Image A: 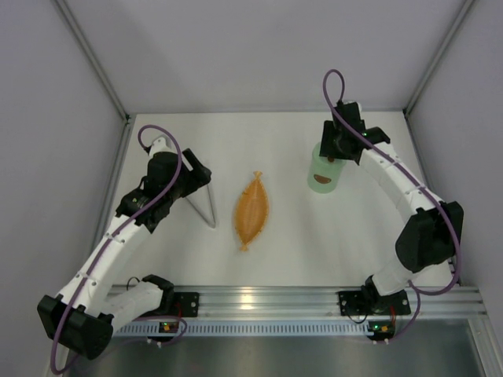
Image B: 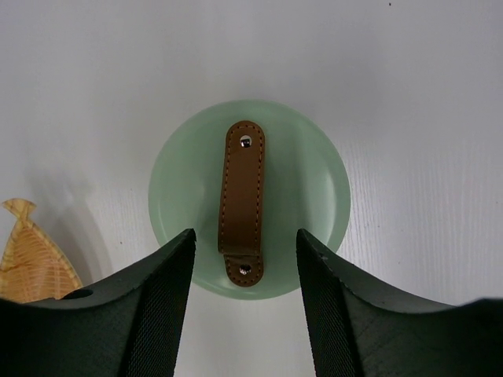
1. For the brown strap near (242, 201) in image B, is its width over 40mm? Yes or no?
No.
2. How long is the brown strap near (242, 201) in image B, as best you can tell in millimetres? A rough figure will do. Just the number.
81
